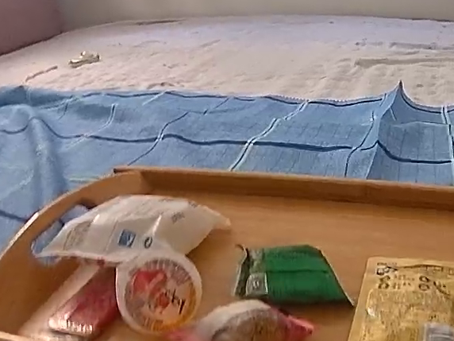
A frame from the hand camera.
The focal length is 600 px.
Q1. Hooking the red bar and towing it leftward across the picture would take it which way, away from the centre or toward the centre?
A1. away from the centre

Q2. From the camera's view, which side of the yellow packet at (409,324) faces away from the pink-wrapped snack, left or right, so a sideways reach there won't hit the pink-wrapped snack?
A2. right

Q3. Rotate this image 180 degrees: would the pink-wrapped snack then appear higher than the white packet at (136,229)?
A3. yes

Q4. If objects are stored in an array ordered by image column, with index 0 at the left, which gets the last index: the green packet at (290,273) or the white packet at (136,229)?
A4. the green packet

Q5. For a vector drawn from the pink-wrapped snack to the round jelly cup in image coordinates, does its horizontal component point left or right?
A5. left

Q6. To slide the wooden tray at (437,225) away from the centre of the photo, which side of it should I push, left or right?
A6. left

